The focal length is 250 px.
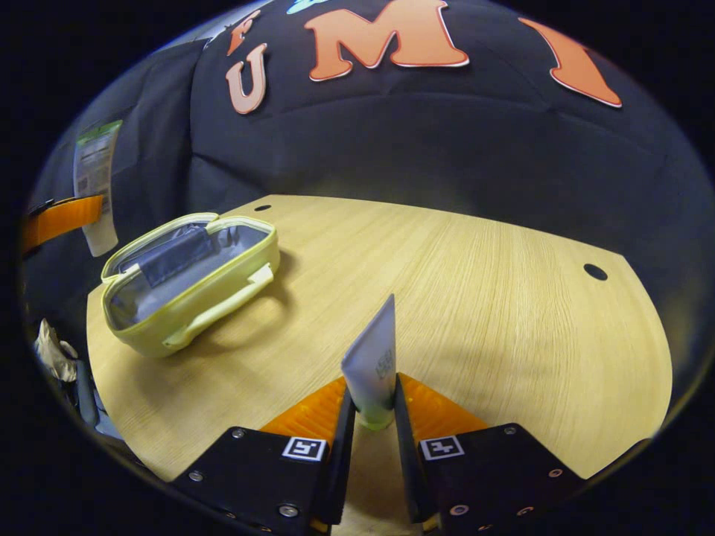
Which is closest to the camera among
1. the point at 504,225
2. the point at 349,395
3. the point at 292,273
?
the point at 349,395

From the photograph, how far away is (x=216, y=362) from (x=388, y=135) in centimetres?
56.3

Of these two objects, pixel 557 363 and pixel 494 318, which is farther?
pixel 494 318

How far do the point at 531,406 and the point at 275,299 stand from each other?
0.333m

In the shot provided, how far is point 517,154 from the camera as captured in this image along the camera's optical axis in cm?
33.7

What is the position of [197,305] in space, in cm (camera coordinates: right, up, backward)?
(-17.7, -4.5, -21.8)

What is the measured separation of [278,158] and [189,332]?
658 millimetres

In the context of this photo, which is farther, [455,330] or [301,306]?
[301,306]

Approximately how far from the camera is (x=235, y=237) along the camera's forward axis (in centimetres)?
43.1

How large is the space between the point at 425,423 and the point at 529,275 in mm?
330

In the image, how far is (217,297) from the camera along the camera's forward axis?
242 mm

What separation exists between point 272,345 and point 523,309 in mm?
307

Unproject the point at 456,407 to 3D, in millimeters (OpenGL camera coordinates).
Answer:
(46, -75, -88)

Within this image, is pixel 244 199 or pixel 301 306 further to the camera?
pixel 244 199

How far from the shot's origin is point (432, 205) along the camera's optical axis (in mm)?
537

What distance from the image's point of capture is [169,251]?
33.1 centimetres

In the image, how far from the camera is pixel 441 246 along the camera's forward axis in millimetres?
391

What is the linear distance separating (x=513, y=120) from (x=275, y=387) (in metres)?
0.584

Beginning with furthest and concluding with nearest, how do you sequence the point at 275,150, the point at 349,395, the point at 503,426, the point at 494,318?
the point at 275,150 > the point at 494,318 > the point at 349,395 > the point at 503,426

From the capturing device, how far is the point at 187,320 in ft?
0.681

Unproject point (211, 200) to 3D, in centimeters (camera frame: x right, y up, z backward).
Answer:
(-66.6, 34.8, -89.9)

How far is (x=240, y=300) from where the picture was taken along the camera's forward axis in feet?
0.785

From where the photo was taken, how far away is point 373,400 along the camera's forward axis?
10.1cm
